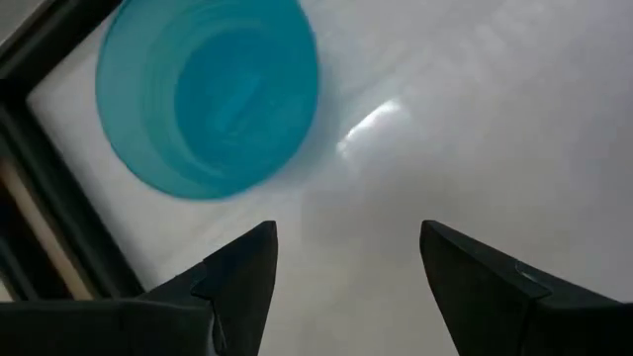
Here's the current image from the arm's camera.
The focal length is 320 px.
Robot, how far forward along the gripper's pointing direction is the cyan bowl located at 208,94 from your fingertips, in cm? 11.8 centimetres
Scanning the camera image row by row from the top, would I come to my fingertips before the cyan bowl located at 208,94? no
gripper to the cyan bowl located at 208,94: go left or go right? left
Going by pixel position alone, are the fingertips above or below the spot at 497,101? below
